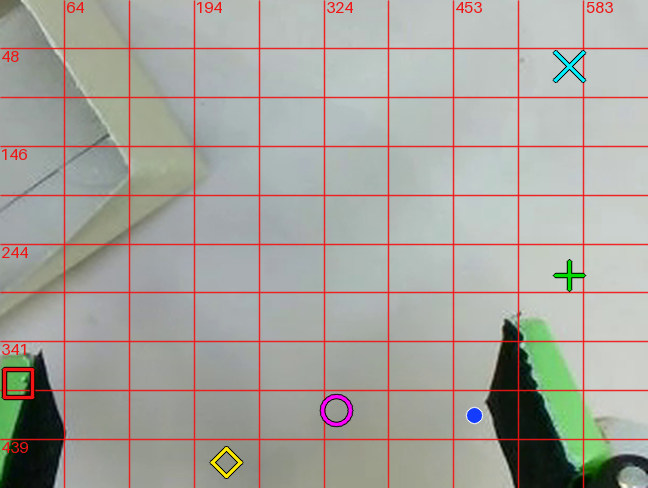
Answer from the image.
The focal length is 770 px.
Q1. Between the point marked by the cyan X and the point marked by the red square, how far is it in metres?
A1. 0.191 meters.

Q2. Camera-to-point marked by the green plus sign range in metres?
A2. 0.235 meters.

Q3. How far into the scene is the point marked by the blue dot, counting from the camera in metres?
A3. 0.238 meters.

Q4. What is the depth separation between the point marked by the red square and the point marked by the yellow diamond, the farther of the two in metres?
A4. 0.125 meters.

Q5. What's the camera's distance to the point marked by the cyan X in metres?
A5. 0.233 meters.

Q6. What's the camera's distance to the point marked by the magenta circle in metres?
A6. 0.239 meters.

